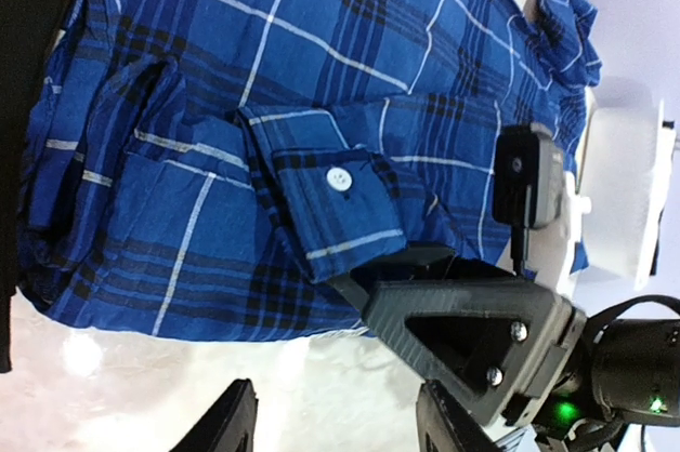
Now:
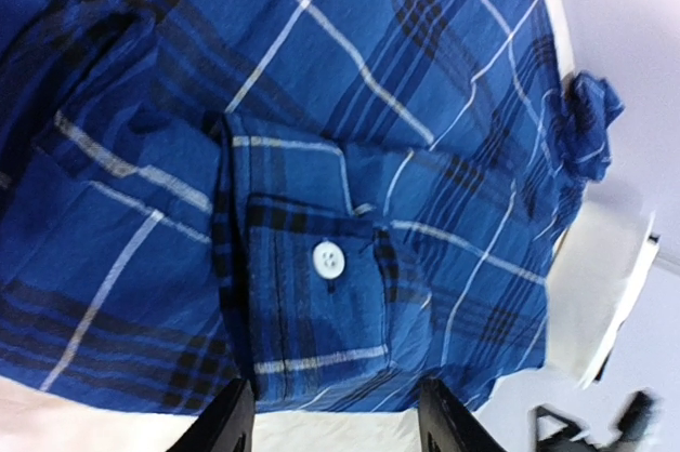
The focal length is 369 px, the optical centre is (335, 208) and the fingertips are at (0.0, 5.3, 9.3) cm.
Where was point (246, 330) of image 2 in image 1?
[294, 236]
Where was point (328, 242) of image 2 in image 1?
[335, 168]
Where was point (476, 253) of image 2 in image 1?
[482, 171]
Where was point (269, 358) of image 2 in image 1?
[315, 248]
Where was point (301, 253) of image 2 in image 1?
[318, 178]
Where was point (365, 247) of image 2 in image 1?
[364, 165]
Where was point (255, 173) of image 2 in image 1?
[271, 138]
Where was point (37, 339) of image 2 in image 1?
[147, 281]
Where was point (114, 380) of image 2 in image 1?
[205, 308]
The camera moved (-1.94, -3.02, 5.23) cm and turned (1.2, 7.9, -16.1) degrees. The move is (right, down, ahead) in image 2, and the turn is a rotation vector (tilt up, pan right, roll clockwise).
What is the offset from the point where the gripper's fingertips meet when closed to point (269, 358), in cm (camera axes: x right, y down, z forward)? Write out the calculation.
In image 1: (315, 248)
Lens distortion: too large to triangulate
Depth by eye ≈ 11.8 cm
Right of the camera ≈ -2.3 cm
Down from the camera ≈ 5.1 cm
Offset = (right, down, depth) - fingertips = (-2.3, 5.1, 11.8) - (0.0, 5.3, 9.3) = (-2.3, -0.2, 2.5) cm
If I closed now, would that point be between the fingertips? no
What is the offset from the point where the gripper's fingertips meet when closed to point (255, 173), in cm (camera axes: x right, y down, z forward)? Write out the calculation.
In image 1: (271, 138)
Lens distortion: small
With the camera's turn undone = (271, 138) rotated by (-1.2, -7.9, 16.1) degrees = (240, 121)
Shift in y = 121 - 173 = -52 px
Pixels from centre = 121 - 208 = -87 px
Depth = (focal length × move down - pixels from centre × move ahead) / shift = (369 × (-3.02) - (-87) × 5.23) / (-52) = (-1114.38 - (-455.01)) / (-52) = -659.37 / (-52) = 12.7 cm
Right of the camera = (x - centre x) × depth / focal length = (255 - 335) × 12.7 / 369 = -2.8 cm
Down from the camera = (y - centre y) × depth / focal length = (173 - 208) × 12.7 / 369 = -1.2 cm
Offset = (right, down, depth) - fingertips = (-2.8, -1.2, 12.7) - (0.0, 5.3, 9.3) = (-2.8, -6.5, 3.4) cm
If I closed now, would that point be between the fingertips? no
